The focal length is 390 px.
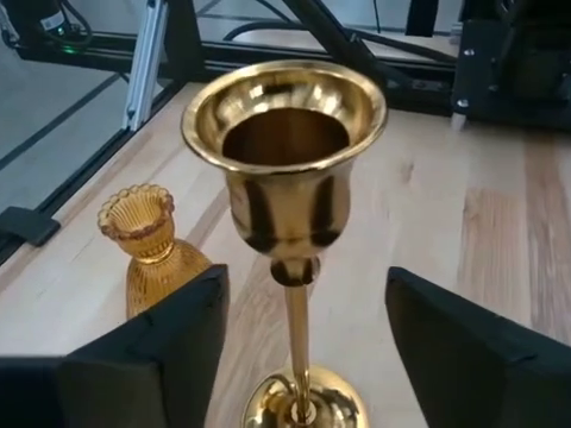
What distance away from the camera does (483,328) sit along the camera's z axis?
0.227 ft

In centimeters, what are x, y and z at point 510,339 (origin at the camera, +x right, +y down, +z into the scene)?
(3.8, 2.1, 6.6)

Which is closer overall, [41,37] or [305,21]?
[305,21]

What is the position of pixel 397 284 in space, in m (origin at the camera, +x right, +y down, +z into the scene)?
(0.027, 0.017, 0.095)

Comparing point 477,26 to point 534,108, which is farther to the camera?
point 477,26

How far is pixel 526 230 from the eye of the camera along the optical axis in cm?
28.5

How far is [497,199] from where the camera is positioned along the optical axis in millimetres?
308

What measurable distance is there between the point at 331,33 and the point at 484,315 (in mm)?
358

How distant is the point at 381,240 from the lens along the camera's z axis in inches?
11.30

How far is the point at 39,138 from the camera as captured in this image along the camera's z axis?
5.742 feet

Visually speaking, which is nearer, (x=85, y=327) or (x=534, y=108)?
(x=85, y=327)

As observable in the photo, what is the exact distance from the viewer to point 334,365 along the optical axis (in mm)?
225

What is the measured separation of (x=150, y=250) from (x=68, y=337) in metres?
0.097

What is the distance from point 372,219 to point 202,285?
0.754 ft

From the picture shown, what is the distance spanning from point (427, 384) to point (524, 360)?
1.14 inches

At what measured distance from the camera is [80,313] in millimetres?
254

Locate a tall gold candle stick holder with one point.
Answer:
(289, 131)

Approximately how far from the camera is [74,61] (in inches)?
20.24
